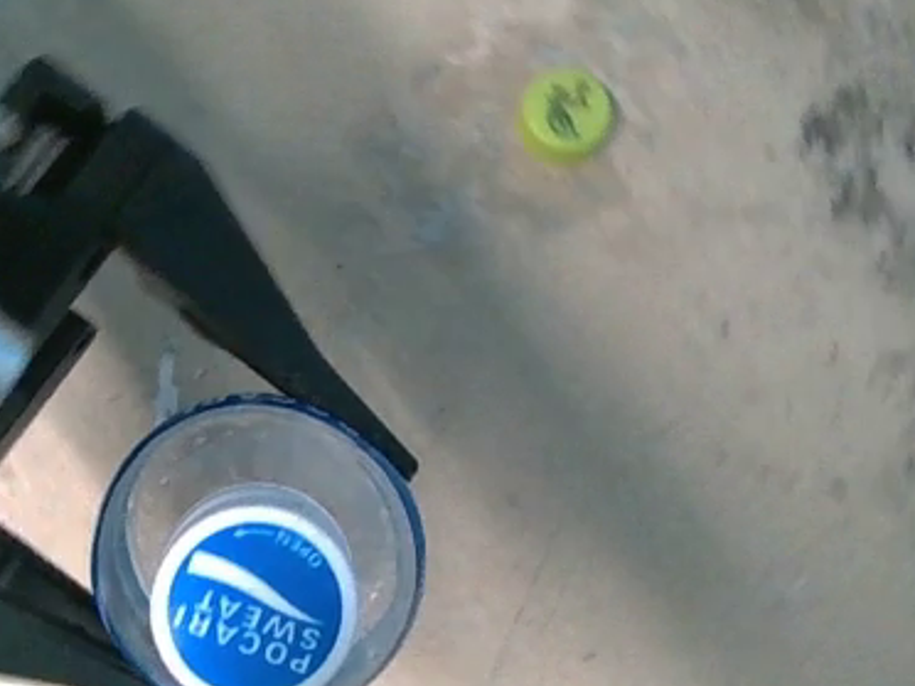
- Does the lime cap at (566, 109) come in narrower than 2 in?
= Yes.
- Hey, can you tell me whether the lime cap at (566, 109) is closer to the camera or farther from it than the blue cap at (252, 608)?
= farther
- Compared with the lime cap at (566, 109), is the blue cap at (252, 608) further right or left in the photo?
= left
- In the wrist camera image, which vertical direction is the blue cap at (252, 608) from the lime cap at (566, 109)? Reply with down or up.
= down
